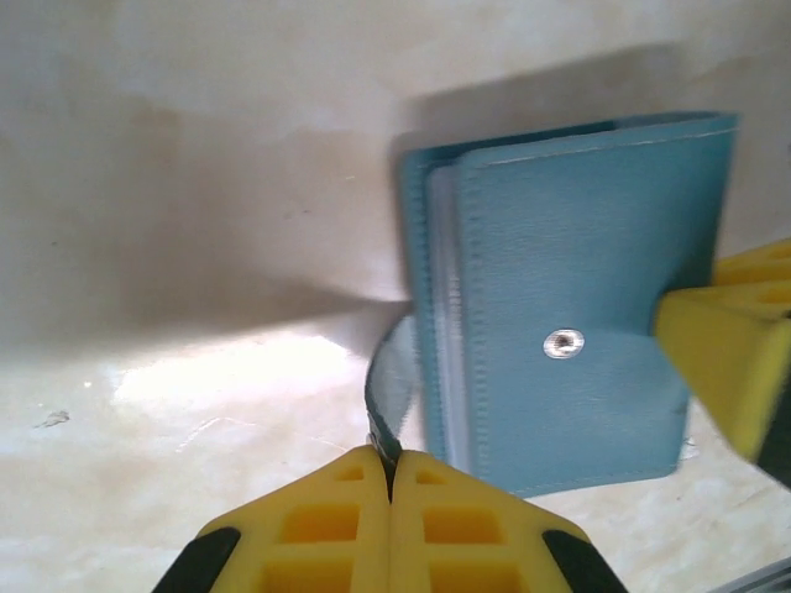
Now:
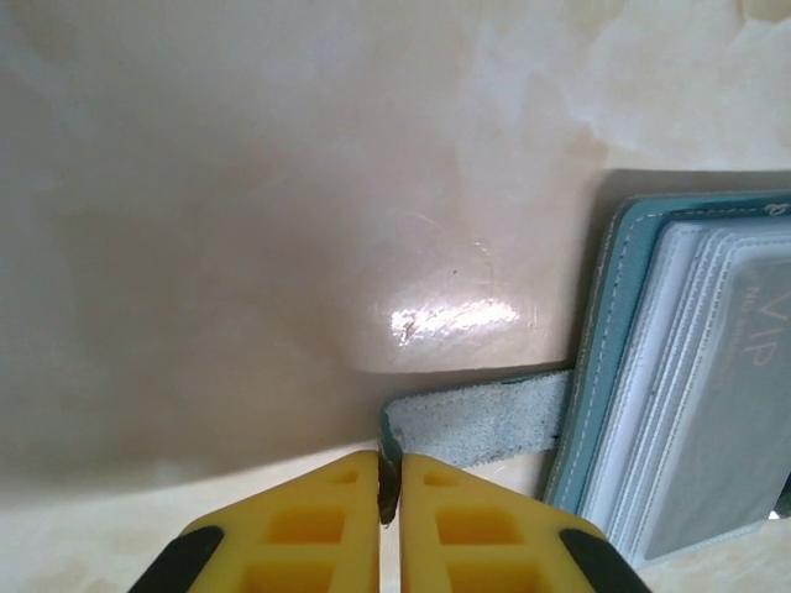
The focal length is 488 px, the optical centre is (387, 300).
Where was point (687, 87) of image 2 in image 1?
[245, 48]
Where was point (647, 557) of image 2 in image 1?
hidden
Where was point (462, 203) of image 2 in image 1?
[33, 179]
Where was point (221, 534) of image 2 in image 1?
on the gripper
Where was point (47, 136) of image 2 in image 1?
out of view
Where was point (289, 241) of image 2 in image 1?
out of view
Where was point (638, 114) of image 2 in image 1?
[198, 79]
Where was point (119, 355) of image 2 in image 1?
out of view
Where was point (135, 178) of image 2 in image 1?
out of view
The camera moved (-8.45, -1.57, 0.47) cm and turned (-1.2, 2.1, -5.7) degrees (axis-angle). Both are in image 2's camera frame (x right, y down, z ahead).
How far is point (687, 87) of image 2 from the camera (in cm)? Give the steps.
In image 1: (245, 48)
Lens distortion: small
Without the rotation = (245, 48) rotated by (1.2, -2.1, 5.7) degrees = (251, 18)
Disparity in x = 251 − 687 = -436 px
Pixels from centre = 251 − 387 = -136 px
Depth = (focal length × move right − pixels from centre × move ahead) ÷ disparity = (488 × (-8.45) − (-136) × 0.47) ÷ (-436) = (-4123.6 − (-63.92)) ÷ (-436) = -4059.68 ÷ (-436) = 9.3 cm
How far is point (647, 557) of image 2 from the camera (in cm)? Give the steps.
In image 1: hidden, so can't triangulate
Depth ≈ 12.9 cm
